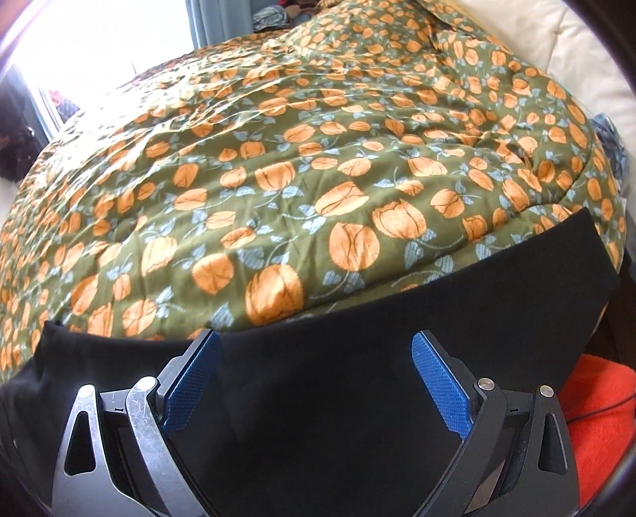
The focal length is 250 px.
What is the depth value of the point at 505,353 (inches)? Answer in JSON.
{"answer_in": 5.5}
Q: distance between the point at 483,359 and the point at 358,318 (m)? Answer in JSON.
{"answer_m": 0.103}
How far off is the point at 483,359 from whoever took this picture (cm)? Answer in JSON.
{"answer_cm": 13.9}
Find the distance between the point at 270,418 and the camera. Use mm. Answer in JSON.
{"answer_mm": 124}
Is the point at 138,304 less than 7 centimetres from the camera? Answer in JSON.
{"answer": false}
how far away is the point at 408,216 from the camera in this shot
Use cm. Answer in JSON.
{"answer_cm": 20.1}
